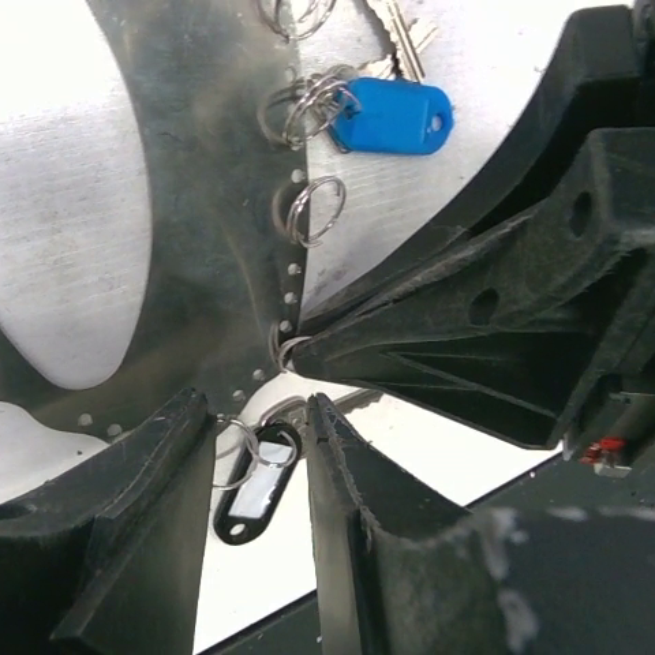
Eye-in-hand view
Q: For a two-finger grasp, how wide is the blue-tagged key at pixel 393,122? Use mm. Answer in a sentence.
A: In reality, the blue-tagged key at pixel 393,122 is 22 millimeters wide.
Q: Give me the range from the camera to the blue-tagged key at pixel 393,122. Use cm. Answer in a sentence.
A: The camera is separated from the blue-tagged key at pixel 393,122 by 18.8 centimeters.
